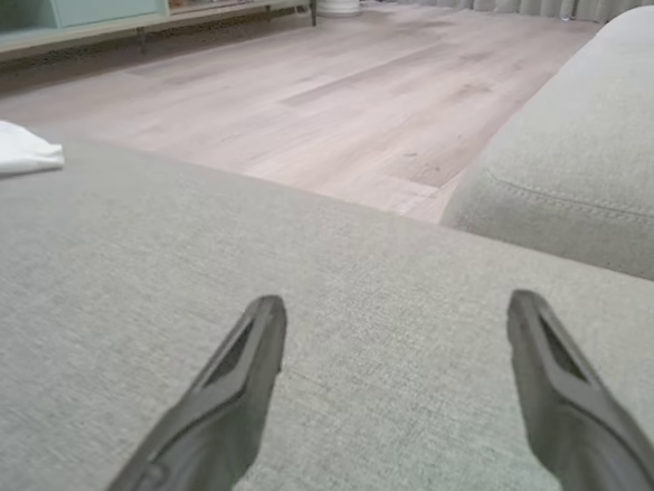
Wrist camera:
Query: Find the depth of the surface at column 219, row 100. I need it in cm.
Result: I'd estimate 181.7 cm.
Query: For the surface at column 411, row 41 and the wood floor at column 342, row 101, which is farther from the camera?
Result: That would be the surface at column 411, row 41.
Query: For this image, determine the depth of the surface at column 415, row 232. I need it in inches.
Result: Looks like 10.9 in.
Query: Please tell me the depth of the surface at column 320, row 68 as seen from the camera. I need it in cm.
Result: Roughly 217.5 cm.
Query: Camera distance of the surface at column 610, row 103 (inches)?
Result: I'd estimate 19.8 in.
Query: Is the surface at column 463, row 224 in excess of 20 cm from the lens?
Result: Yes.
